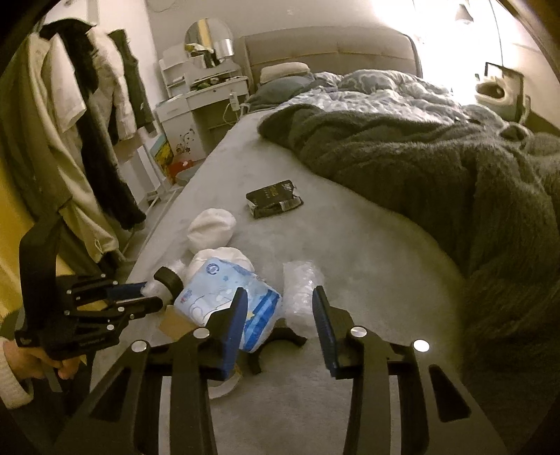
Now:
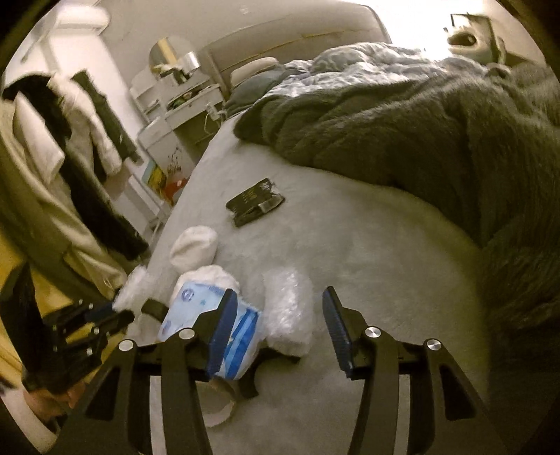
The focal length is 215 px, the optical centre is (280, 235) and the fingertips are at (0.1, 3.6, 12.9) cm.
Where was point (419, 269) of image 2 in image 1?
[413, 285]
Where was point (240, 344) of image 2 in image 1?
[260, 321]
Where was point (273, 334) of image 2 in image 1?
[295, 313]
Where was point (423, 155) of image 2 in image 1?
[434, 194]
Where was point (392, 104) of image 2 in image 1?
[418, 144]
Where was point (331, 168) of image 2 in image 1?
[349, 185]
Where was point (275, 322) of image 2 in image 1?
[299, 303]
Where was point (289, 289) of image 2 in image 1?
[309, 279]
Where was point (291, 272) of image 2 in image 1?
[310, 266]
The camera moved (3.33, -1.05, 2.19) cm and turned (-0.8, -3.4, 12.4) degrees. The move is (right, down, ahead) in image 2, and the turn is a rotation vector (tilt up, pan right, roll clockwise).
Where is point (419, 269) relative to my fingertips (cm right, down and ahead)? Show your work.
Match in image 1: (413, 285)
Lens distortion: too large to triangulate
Depth by eye ≈ 14.1 cm
Right of the camera ≈ 10.9 cm
Down from the camera ≈ 2.6 cm
From the fingertips = (right, down, depth) - fingertips = (10.9, 2.6, 14.1) - (0.1, 3.6, 12.9) = (10.8, -1.0, 1.2) cm
Would closing now pinch that exact spot? no
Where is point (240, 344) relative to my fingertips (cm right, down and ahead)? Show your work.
Match in image 1: (260, 321)
Lens distortion: too large to triangulate
Depth by eye ≈ 12.4 cm
Right of the camera ≈ -2.5 cm
Down from the camera ≈ 7.0 cm
From the fingertips = (right, down, depth) - fingertips = (-2.5, 7.0, 12.4) - (0.1, 3.6, 12.9) = (-2.6, 3.4, -0.5) cm
Would closing now pinch that exact spot? no
